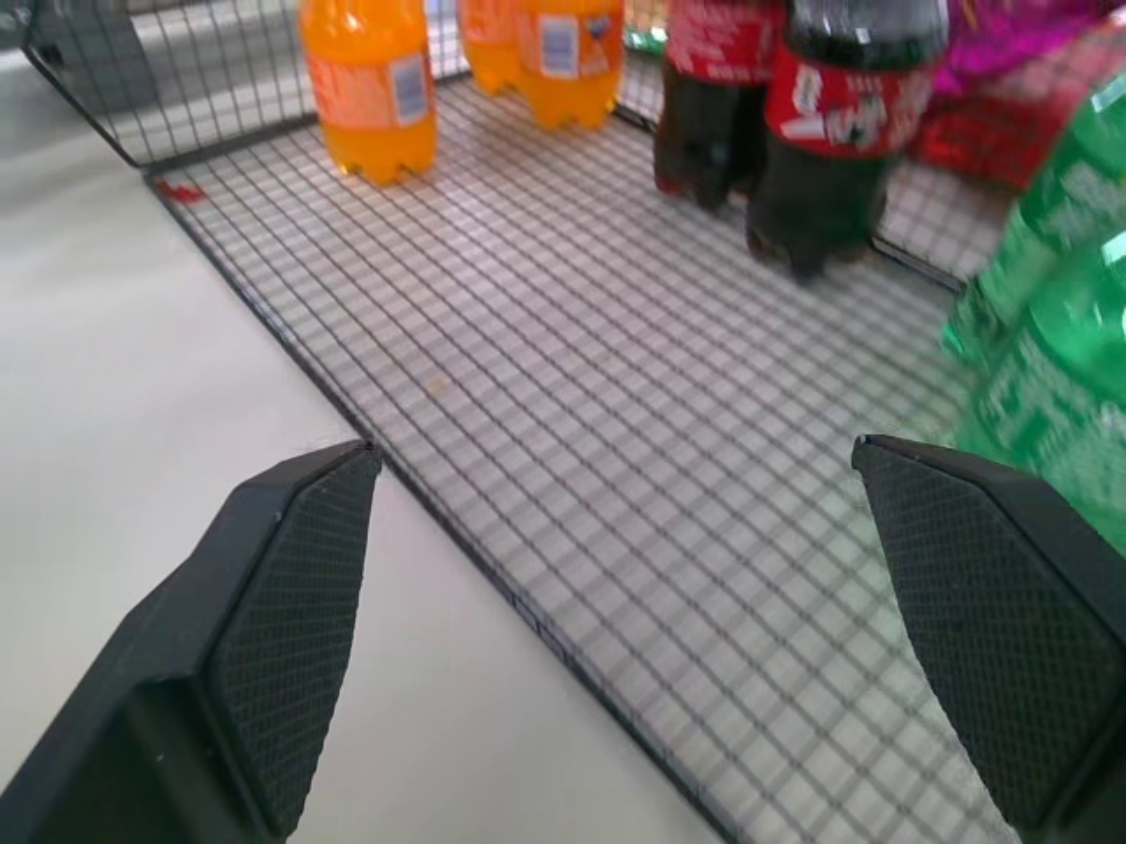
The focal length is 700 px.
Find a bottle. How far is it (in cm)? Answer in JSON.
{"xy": [365, 44], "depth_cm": 32.5}
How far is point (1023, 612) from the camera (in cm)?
6.8
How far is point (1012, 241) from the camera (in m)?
0.254
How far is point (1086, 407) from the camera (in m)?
0.153
